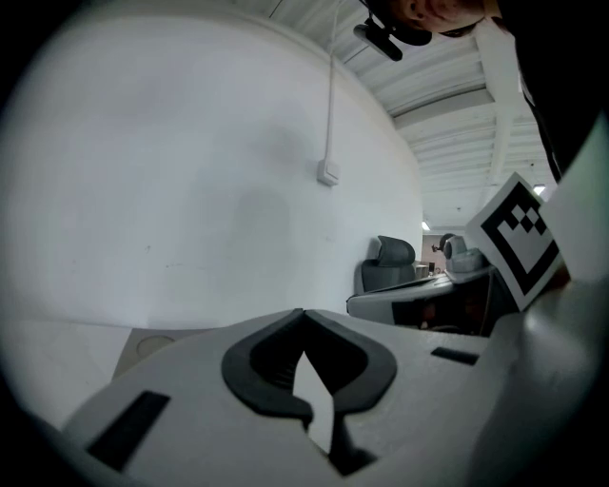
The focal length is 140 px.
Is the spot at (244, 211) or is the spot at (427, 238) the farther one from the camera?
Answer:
spot at (427, 238)
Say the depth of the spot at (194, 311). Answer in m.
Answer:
0.310
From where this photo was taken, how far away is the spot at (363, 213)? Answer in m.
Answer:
0.773
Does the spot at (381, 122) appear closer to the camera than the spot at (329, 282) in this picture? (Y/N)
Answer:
N
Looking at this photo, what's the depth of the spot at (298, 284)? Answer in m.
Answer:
0.513
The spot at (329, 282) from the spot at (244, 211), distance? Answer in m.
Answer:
0.446
